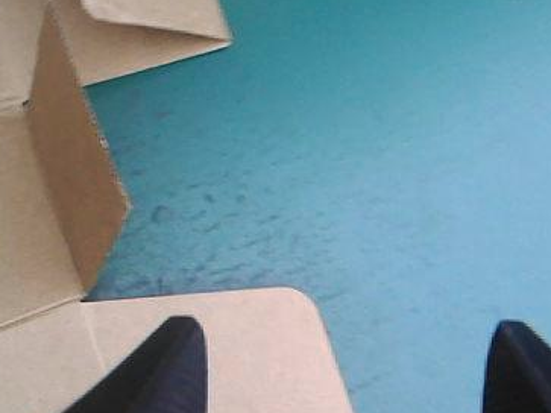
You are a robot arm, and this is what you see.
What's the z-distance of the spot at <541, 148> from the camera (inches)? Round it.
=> 16
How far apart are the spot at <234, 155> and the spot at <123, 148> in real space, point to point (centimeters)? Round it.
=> 5
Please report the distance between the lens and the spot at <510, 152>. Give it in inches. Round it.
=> 16
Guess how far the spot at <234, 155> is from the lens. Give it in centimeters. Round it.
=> 38
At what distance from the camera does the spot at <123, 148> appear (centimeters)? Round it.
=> 36
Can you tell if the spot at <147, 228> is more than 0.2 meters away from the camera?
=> yep
